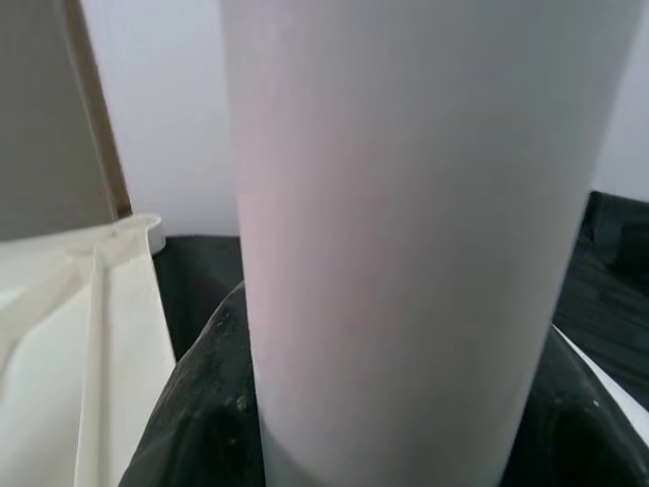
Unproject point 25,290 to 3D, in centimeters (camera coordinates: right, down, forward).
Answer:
(-27.1, 4.6, 37.2)

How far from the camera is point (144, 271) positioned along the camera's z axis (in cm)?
39.2

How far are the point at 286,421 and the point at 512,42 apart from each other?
53 mm

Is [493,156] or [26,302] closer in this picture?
[493,156]

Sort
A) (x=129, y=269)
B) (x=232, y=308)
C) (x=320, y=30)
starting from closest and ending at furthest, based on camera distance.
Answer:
(x=320, y=30) → (x=232, y=308) → (x=129, y=269)

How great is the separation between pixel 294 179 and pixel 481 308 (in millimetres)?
30

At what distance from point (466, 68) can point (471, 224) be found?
0.058ft

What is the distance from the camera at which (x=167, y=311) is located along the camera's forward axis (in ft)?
1.133

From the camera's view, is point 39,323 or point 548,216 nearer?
point 548,216

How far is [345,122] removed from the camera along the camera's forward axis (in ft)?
0.150

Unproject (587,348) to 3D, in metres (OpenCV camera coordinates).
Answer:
(0.187, 0.078, 0.292)

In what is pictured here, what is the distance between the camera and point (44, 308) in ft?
1.163

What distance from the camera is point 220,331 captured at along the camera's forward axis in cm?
6.6

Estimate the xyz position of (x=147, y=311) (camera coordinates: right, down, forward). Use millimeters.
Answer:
(-140, 57, 325)

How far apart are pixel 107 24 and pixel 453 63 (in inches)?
22.70

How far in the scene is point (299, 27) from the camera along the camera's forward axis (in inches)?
1.72

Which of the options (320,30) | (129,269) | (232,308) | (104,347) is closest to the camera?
(320,30)

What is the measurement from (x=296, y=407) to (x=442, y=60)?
4.6 centimetres

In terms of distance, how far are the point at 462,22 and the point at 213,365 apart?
54 mm

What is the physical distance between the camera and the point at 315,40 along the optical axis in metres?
0.043

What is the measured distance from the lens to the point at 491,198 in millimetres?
48

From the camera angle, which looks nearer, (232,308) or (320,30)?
(320,30)

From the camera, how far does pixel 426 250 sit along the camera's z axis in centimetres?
5.0
